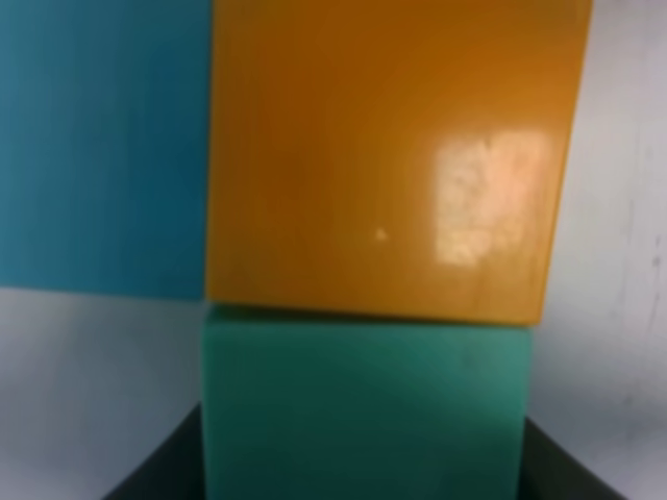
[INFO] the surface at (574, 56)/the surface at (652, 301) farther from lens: The surface at (652, 301).
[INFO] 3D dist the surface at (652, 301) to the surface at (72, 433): 4.2 inches.
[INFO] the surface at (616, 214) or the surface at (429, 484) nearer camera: The surface at (429, 484).
